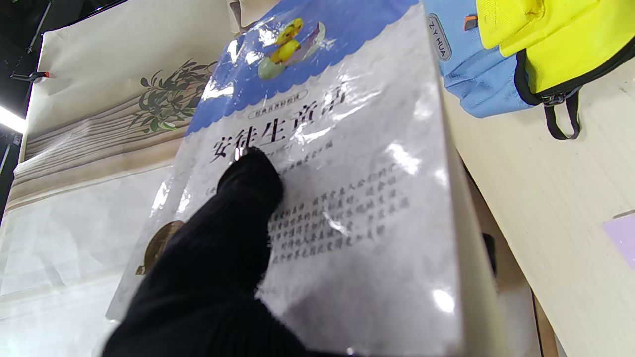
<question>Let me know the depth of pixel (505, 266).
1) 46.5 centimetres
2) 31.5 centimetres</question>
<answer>1)</answer>
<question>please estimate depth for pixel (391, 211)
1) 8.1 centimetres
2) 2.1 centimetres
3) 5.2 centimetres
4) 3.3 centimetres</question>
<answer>1)</answer>
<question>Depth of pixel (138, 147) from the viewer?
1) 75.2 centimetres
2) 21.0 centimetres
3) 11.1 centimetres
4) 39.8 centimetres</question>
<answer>1)</answer>
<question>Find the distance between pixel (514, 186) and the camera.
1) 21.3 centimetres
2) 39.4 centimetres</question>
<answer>2)</answer>
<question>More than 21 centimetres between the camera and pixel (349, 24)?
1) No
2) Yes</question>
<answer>1)</answer>
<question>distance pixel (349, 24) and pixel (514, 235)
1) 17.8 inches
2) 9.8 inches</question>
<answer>1)</answer>
